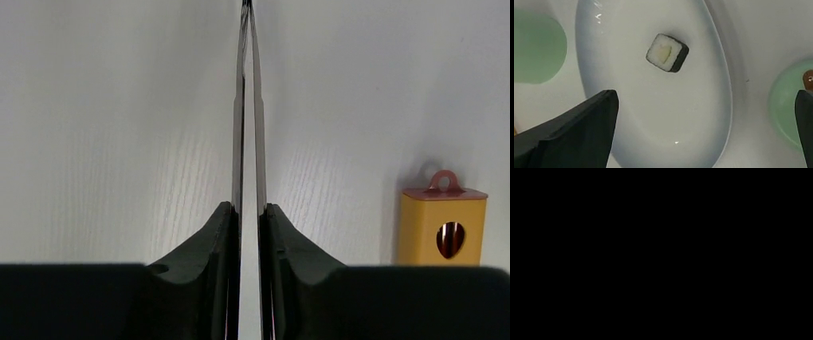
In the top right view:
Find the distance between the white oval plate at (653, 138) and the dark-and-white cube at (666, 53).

4.4 inches.

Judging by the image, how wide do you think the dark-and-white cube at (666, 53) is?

1.8 inches.

